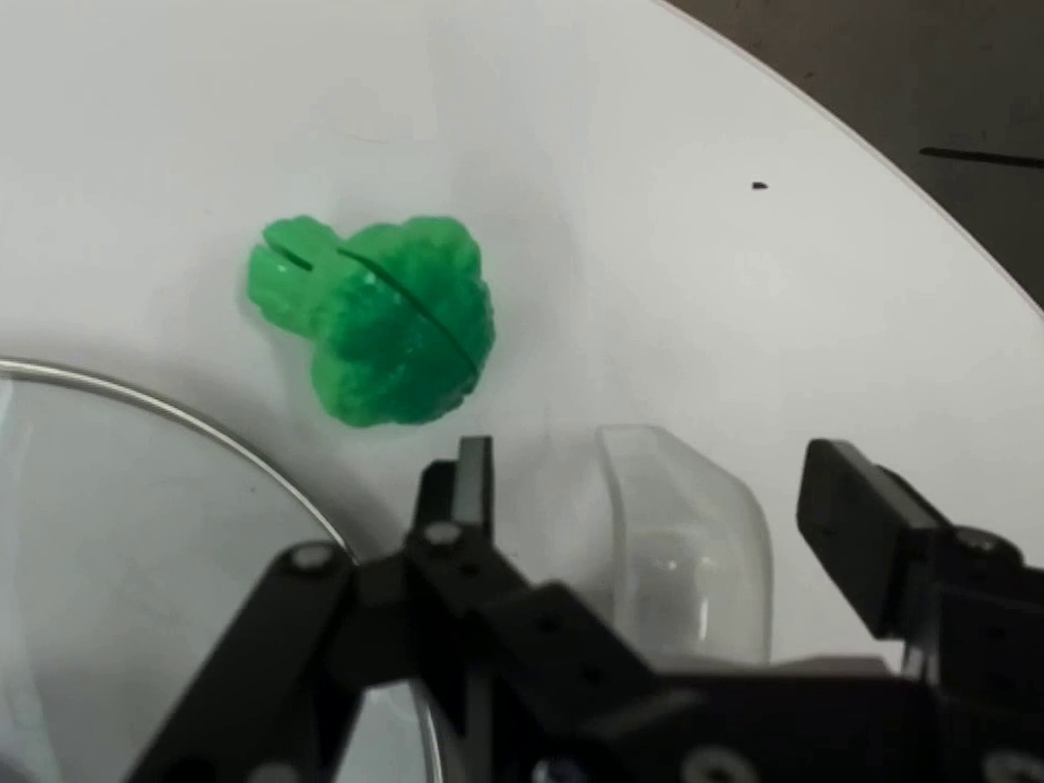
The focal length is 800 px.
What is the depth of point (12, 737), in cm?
21.3
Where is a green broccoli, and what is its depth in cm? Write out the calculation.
Position in the image: (414, 314)
Edges: (370, 226), (370, 426)
Span in the image = 426 - 226 = 200 px
Real span ~ 4.3 cm
Distance from the camera = focal length * real span / span in the image = 800 * 4.3 / 200 = 17.2 cm
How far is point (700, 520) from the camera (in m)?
0.214
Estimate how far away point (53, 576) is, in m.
0.212
